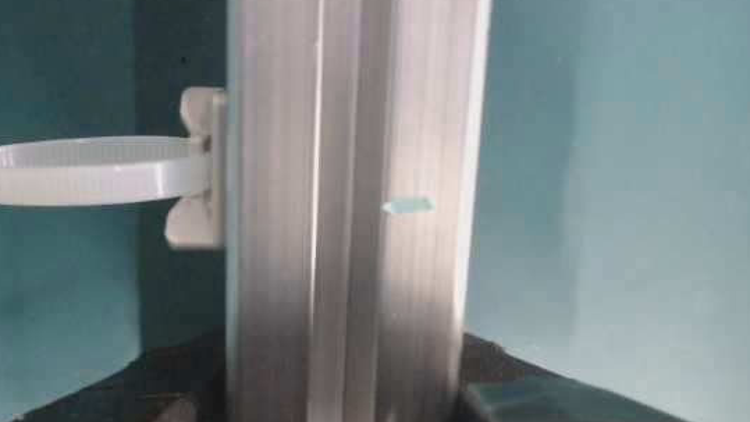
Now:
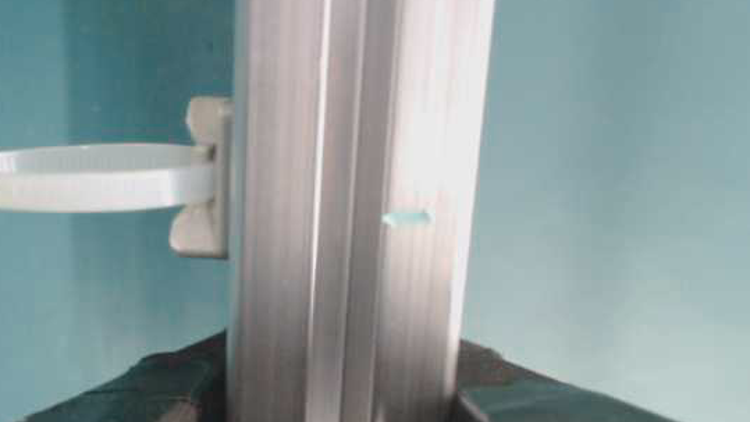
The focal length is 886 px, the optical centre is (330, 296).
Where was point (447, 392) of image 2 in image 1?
moved
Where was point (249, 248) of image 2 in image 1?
moved
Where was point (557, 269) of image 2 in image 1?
[737, 336]
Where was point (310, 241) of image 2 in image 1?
moved
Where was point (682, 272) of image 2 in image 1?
out of view
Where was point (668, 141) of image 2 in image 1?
out of view
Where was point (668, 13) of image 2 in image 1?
out of view
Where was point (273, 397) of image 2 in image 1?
moved
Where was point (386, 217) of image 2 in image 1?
moved
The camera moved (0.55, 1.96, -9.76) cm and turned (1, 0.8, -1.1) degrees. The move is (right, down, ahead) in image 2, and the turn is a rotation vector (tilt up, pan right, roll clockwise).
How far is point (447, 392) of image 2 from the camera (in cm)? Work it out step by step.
Same point in image 1: it moved, so can't triangulate
Depth by eye ≈ 11.5 cm
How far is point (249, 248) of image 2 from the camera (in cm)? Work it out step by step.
Same point in image 1: it moved, so can't triangulate
Depth by eye ≈ 10.9 cm
